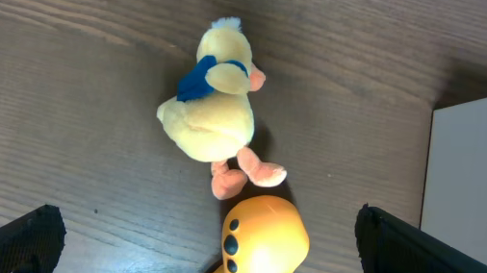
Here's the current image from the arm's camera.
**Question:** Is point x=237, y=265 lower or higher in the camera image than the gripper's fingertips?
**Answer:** In the camera image, point x=237, y=265 appears lower than the gripper's fingertips.

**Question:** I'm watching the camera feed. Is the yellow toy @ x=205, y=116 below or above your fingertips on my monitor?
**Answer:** In the frame, the yellow toy @ x=205, y=116 is above the fingertips.

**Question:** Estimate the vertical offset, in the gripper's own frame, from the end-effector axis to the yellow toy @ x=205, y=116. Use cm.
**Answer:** It's 3.1 cm down in the gripper's frame.

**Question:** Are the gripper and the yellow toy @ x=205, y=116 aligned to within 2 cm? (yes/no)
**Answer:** no

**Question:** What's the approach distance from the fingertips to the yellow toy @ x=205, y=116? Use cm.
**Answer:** 13.5 cm in the pointing direction.

